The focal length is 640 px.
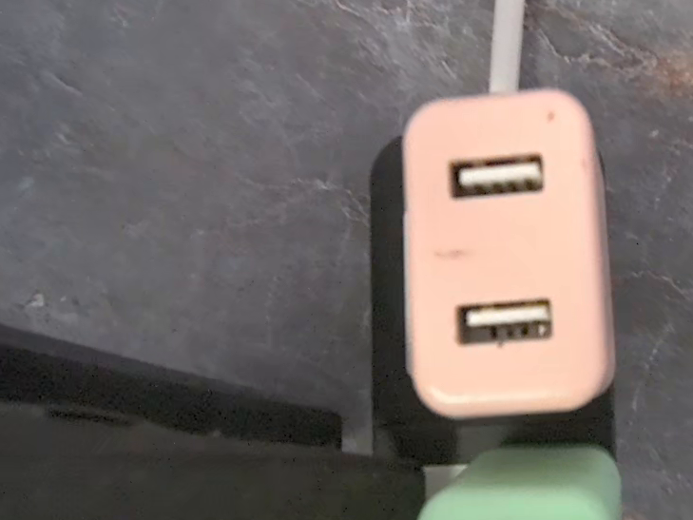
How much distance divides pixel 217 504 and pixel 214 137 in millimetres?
112

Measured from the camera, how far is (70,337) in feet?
0.649

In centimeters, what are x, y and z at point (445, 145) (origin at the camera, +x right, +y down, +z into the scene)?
(1.4, -1.4, 8.8)

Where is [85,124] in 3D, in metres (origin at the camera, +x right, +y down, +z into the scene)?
(-0.063, -0.032, 0.205)

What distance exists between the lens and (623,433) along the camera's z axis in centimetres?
14.1

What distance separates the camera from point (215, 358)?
0.183 meters

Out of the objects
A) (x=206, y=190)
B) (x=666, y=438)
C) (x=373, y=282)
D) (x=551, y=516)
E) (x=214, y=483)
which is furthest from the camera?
(x=206, y=190)

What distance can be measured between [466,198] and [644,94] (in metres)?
0.090

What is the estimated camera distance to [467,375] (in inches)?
3.27

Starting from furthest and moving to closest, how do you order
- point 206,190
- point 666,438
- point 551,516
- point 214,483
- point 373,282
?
point 206,190
point 373,282
point 666,438
point 214,483
point 551,516

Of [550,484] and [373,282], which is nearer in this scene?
[550,484]

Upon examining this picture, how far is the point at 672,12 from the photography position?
150 millimetres

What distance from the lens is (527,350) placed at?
0.262ft

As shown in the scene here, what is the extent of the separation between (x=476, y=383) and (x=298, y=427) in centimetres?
7.3

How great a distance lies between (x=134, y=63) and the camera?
203 mm

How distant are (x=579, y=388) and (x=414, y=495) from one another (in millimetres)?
53

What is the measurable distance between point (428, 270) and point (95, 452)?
44mm

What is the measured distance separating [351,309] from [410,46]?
66 mm

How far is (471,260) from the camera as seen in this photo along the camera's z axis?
84 mm

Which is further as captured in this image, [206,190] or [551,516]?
[206,190]

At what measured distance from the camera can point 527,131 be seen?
84 millimetres

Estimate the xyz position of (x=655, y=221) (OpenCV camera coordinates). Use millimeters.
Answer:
(74, -9, 145)

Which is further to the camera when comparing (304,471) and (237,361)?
(237,361)
